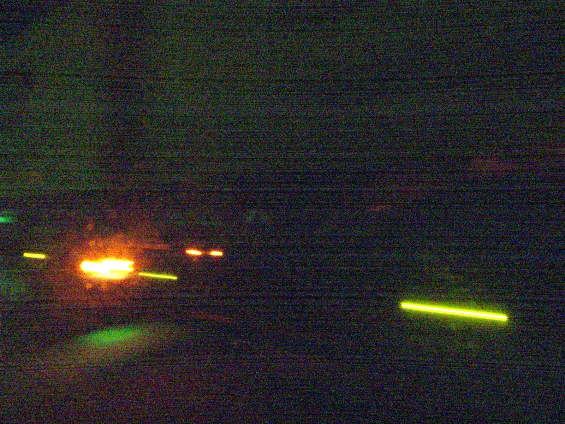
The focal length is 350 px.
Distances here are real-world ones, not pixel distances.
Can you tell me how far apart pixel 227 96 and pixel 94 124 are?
1978 millimetres

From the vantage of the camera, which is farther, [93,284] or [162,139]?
[93,284]

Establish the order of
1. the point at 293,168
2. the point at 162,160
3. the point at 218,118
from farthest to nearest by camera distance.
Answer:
the point at 162,160, the point at 218,118, the point at 293,168

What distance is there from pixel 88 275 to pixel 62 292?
558 mm

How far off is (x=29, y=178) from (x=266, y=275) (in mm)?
3846

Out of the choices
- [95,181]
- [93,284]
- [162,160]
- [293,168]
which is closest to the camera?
[293,168]

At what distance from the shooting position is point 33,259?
4877mm

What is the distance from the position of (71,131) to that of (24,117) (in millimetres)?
1302

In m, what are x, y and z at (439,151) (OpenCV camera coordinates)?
(0.87, -0.32, 1.91)

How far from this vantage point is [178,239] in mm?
3511

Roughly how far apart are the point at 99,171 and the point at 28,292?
2.63 metres

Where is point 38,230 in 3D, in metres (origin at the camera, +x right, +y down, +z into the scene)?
(-3.23, 0.23, 4.63)

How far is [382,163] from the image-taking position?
2041mm

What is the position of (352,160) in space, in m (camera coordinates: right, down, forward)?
(0.43, -0.30, 2.13)

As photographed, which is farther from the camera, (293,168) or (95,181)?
(95,181)

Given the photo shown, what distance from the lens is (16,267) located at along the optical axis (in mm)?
5114

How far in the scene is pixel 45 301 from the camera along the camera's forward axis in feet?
15.5

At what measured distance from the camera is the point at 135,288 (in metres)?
3.78

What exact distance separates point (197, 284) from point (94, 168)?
1.72m

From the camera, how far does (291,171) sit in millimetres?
2427

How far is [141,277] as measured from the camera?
152 inches

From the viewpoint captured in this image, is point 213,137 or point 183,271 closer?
point 213,137

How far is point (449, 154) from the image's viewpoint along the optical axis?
1826mm
